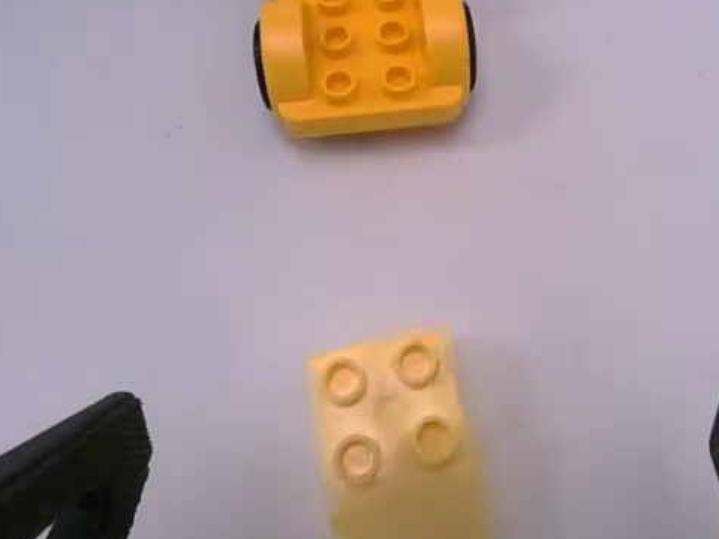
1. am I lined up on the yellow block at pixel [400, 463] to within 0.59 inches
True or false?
false
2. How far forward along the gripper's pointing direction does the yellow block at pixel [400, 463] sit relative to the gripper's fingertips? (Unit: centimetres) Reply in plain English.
The axial distance from the jaws to the yellow block at pixel [400, 463] is 1.6 centimetres.
